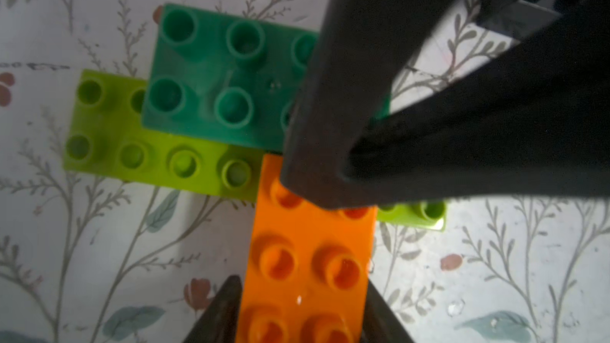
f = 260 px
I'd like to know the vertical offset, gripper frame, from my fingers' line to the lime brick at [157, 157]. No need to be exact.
5 centimetres up.
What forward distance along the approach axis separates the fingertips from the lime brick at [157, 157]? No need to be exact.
1 centimetre.
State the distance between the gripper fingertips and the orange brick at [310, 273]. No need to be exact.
3 centimetres.
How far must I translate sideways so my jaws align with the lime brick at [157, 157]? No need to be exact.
5 centimetres left.
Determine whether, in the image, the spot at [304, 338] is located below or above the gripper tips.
The spot at [304, 338] appears below the gripper tips in the image.
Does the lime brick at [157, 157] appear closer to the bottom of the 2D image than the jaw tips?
No.
